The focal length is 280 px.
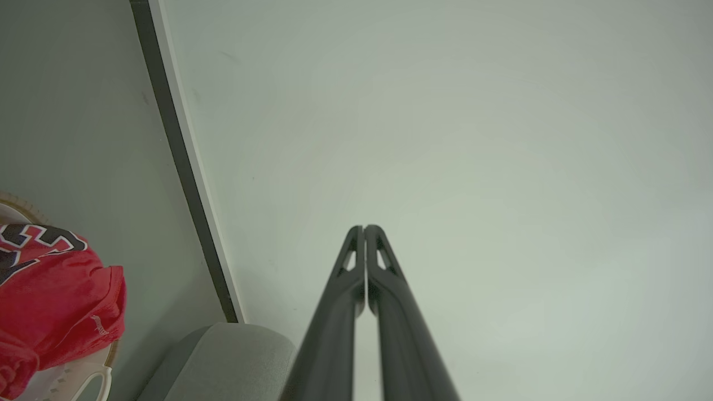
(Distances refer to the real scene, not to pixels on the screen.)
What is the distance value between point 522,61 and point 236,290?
102.0 centimetres

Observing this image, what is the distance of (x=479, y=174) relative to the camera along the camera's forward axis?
2.262ft

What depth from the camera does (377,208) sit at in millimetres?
747

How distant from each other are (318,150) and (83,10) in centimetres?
49.2

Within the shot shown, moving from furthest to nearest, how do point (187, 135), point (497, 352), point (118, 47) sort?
1. point (497, 352)
2. point (187, 135)
3. point (118, 47)

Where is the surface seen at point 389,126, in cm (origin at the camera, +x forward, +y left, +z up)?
(64.9, -7.8, 17.2)

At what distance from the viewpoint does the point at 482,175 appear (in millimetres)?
690

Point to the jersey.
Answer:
(51,296)

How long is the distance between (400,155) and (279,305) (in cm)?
65.3

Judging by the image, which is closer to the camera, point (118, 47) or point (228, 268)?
point (118, 47)

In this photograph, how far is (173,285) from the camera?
0.71m

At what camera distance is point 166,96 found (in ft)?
2.11

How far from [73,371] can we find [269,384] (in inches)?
13.47

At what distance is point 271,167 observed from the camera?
2.335ft

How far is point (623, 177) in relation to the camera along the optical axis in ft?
2.19

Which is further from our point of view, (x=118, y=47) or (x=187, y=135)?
(x=187, y=135)

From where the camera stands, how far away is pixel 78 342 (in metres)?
0.34

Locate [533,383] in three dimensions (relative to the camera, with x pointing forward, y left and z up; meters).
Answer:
(1.032, -0.709, -0.732)
